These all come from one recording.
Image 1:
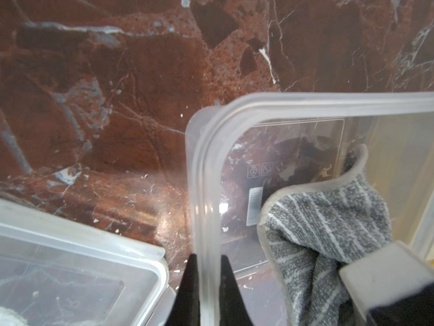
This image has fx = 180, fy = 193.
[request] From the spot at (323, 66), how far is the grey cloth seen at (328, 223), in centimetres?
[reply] 12.4 cm
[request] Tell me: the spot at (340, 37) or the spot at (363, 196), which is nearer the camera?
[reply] The spot at (363, 196)
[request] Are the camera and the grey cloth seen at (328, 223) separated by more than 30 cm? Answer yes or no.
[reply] No
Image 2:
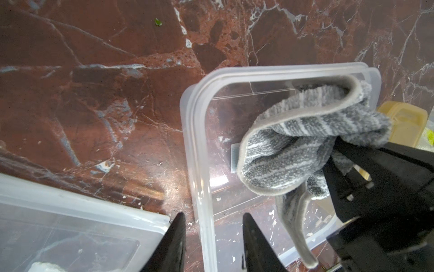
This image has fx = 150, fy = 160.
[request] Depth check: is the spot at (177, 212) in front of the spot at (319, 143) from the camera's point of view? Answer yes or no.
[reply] No
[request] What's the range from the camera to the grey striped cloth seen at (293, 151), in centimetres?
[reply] 13.2 cm
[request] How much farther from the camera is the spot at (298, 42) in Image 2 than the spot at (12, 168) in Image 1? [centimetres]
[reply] 7.9 cm
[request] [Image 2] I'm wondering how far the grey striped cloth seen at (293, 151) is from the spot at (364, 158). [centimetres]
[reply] 4.7 cm
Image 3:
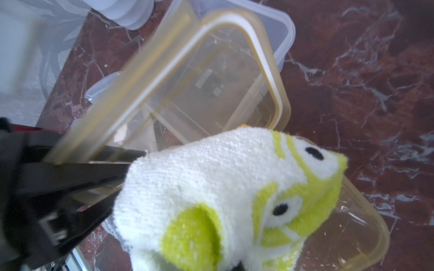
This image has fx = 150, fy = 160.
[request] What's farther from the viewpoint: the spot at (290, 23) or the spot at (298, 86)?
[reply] The spot at (298, 86)
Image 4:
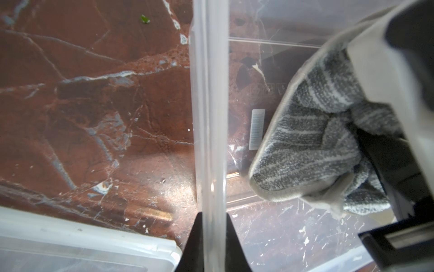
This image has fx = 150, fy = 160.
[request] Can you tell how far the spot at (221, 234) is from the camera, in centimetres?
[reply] 7.2 cm
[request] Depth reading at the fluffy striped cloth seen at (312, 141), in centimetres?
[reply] 12.8 cm
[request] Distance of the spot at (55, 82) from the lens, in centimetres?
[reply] 9.4 cm
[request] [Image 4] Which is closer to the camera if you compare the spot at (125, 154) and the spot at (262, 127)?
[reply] The spot at (125, 154)
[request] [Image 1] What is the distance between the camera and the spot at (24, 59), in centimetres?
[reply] 8.8 cm
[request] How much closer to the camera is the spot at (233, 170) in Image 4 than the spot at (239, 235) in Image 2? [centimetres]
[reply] 7.7 cm
